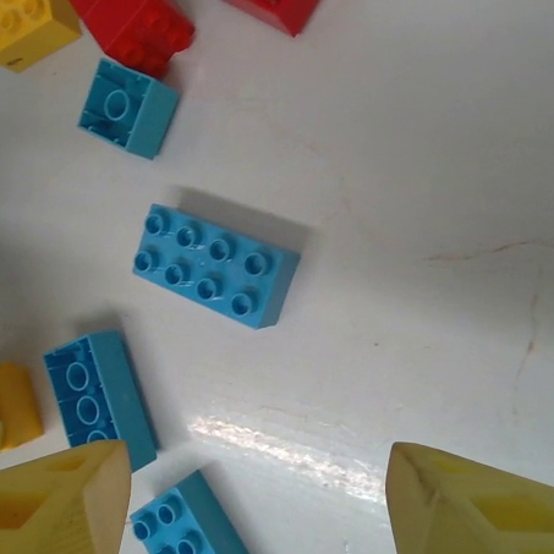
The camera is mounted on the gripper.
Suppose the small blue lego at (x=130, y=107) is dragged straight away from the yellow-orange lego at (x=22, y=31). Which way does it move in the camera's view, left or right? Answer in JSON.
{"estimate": "right"}
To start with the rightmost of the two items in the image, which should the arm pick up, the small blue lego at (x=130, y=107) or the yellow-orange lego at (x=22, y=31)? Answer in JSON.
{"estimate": "the small blue lego"}
